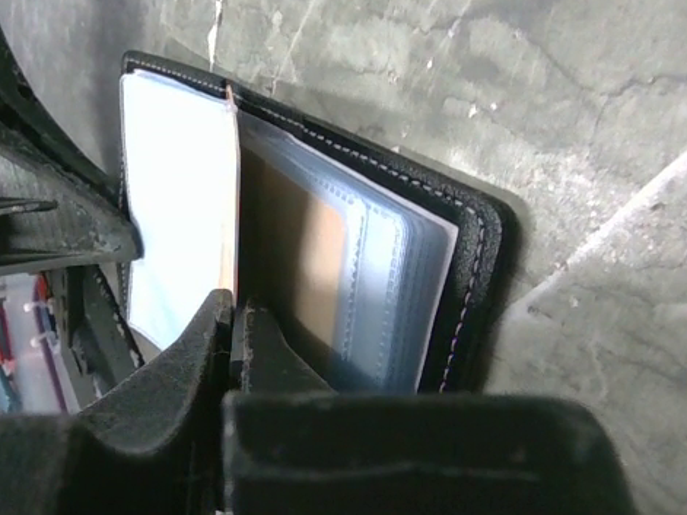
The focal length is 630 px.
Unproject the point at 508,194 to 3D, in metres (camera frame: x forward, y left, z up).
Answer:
(0.102, -0.025, 0.010)

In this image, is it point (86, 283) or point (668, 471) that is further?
point (86, 283)

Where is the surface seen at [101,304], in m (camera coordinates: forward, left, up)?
(0.336, 0.133, -0.026)

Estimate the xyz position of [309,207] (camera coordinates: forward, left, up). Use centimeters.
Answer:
(13.3, 0.7, 1.0)

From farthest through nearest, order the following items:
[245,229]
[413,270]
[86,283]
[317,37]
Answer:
[86,283], [245,229], [317,37], [413,270]

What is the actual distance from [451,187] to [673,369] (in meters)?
0.041

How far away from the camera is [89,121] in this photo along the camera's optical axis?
0.307 meters

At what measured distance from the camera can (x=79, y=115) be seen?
0.321m

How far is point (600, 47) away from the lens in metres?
0.086

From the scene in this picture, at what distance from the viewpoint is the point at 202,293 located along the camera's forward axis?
0.604ft

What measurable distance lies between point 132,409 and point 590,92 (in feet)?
0.239

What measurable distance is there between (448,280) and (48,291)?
37.2 cm

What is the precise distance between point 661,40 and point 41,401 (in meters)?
0.632

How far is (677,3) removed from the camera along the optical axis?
3.05 inches

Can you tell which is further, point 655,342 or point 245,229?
point 245,229

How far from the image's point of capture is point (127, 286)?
0.244m

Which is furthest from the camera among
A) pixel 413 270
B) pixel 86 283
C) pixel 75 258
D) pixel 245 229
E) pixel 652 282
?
pixel 86 283

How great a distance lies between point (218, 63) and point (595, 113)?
0.389 feet

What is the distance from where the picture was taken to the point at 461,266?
0.346 feet

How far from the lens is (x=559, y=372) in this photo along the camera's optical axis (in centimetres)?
10.0

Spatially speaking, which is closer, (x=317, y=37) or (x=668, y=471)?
(x=668, y=471)

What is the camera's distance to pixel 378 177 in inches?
4.67
